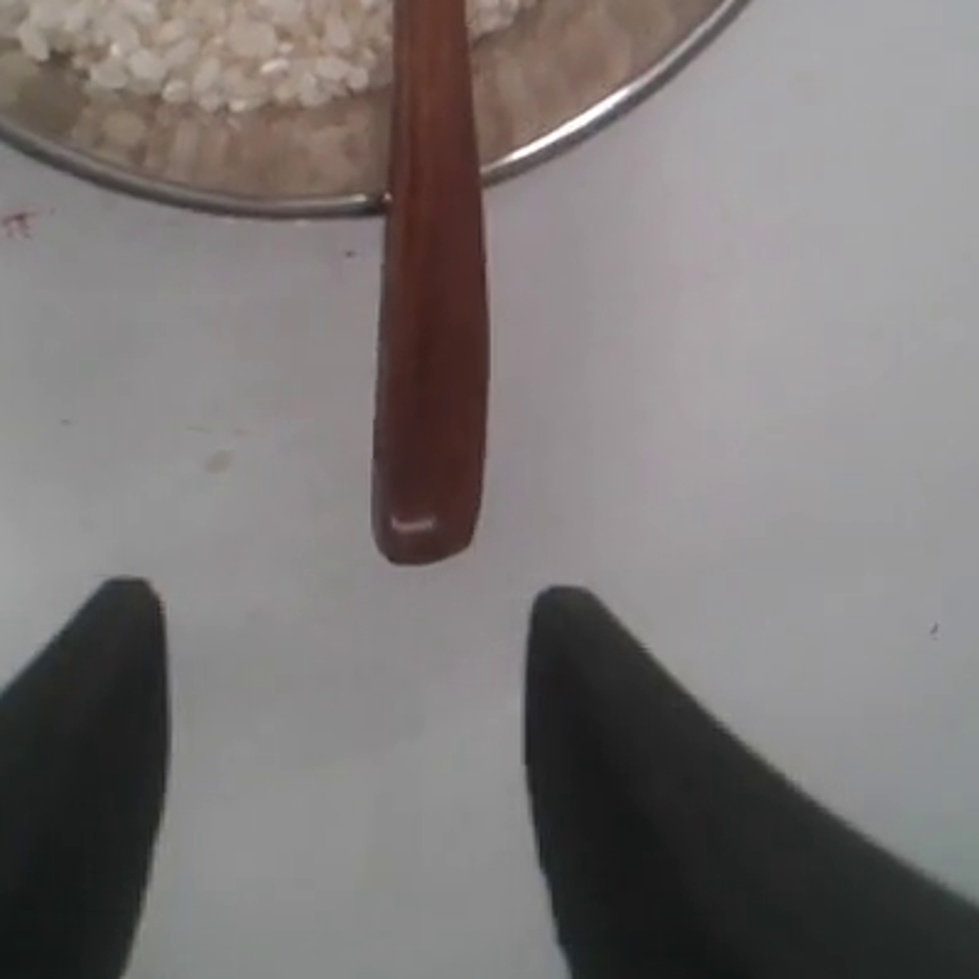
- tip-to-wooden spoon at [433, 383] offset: Right 0.01 m, then up 0.02 m, then forward 0.05 m.
